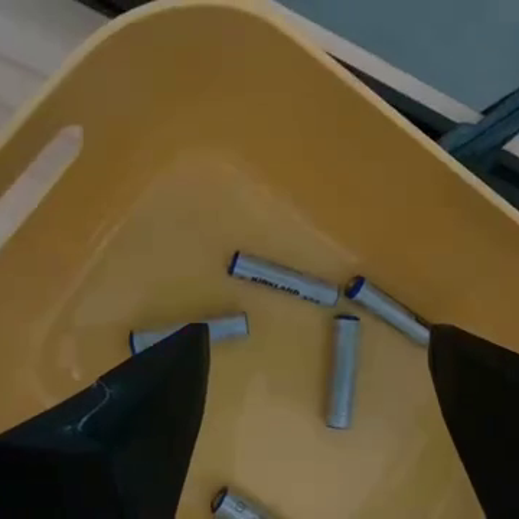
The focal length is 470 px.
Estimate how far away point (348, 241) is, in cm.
19.0
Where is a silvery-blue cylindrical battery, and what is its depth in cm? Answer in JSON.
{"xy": [343, 379], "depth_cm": 18.6}
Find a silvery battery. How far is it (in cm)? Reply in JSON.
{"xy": [250, 267], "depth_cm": 18.2}
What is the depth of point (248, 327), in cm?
18.6
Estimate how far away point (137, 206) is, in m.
0.182
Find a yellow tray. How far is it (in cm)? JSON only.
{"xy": [247, 156], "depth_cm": 18.3}
